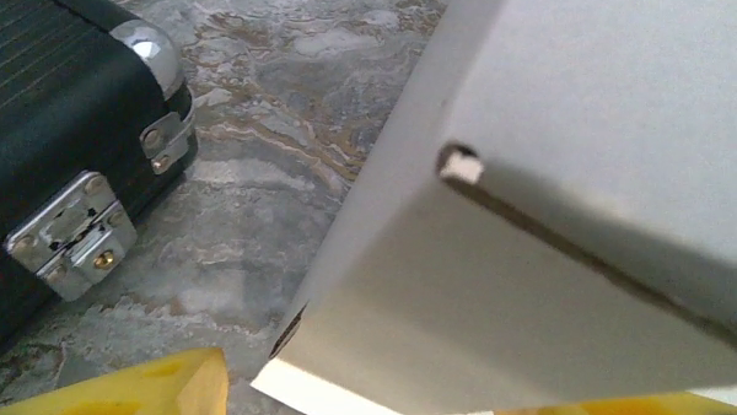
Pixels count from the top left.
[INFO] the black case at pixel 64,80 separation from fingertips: 94 mm.
